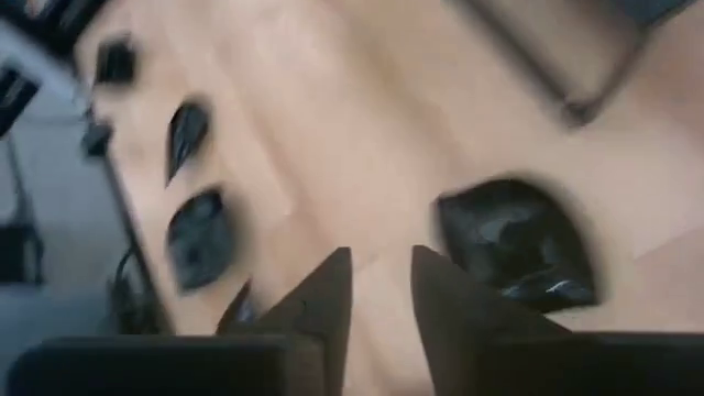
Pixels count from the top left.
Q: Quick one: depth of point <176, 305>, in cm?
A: 37.3 cm.
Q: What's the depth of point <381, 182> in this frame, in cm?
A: Its depth is about 29.0 cm.
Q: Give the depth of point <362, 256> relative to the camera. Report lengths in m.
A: About 0.291 m from the camera.
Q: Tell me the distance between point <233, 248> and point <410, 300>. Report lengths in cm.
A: About 16.2 cm.
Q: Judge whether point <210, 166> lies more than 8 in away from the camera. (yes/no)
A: yes
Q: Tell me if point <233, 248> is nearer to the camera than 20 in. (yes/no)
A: yes
